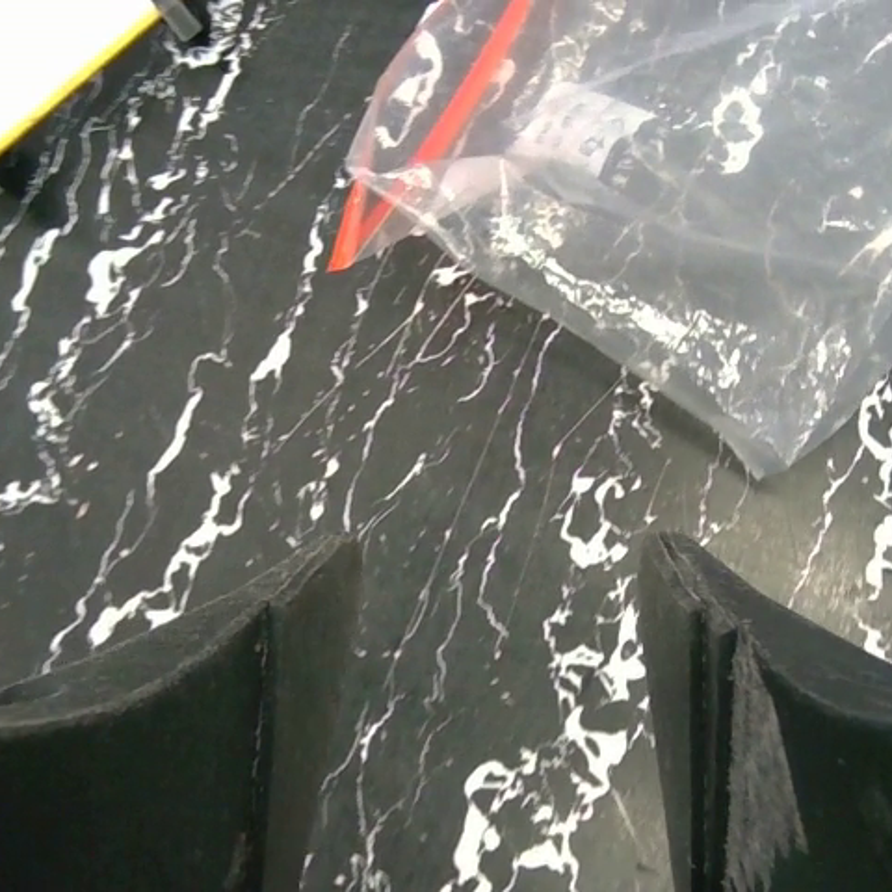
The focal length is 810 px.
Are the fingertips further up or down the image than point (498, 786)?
up
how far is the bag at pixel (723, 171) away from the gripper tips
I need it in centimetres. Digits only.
28.0
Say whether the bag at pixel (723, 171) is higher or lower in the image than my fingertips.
higher
